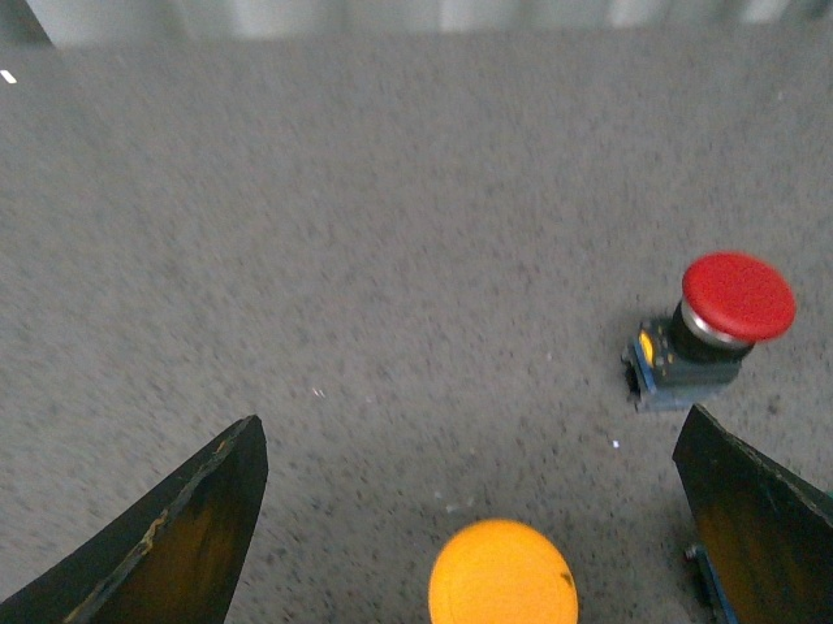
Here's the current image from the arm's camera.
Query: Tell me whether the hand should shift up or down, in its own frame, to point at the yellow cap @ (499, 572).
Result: Down.
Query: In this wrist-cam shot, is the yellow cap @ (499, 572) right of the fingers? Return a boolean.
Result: True
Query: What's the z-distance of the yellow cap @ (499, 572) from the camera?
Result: 135 millimeters.
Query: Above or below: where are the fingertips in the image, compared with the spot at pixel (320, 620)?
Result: Above.
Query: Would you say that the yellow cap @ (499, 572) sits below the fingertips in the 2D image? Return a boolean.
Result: True.
